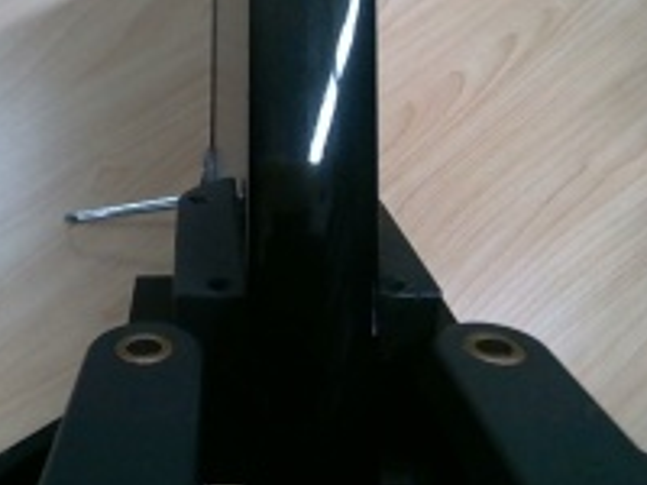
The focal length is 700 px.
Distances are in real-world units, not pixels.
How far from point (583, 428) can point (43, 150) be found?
1.017 feet

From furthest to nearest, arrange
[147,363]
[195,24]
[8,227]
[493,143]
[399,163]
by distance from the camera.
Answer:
[493,143], [399,163], [195,24], [8,227], [147,363]

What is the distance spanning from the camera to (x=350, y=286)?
0.078m

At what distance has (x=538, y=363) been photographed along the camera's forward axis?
0.258 feet

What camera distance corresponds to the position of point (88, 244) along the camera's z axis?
0.334 m

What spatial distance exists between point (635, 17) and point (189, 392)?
0.518 meters

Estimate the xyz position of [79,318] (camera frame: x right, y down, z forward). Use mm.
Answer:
(-119, 37, 330)

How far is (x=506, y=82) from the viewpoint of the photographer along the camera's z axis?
1.496ft

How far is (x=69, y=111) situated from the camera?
1.093 feet

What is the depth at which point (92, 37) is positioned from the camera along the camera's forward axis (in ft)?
1.117

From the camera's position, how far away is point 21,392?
315mm

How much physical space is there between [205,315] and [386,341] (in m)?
0.021

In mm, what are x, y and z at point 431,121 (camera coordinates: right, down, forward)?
(61, -72, 429)

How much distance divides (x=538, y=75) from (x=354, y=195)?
0.421 meters

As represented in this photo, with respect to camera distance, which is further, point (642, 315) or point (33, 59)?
point (642, 315)

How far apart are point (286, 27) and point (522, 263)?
394 mm

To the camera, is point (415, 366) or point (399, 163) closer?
point (415, 366)

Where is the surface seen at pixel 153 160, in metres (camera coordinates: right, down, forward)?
(-0.088, -0.042, 0.351)

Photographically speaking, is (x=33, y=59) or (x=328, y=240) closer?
(x=328, y=240)

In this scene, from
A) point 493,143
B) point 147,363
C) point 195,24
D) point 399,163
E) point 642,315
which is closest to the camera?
point 147,363

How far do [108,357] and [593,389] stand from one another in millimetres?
447

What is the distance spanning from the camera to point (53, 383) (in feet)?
1.057

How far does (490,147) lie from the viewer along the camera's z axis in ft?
1.467
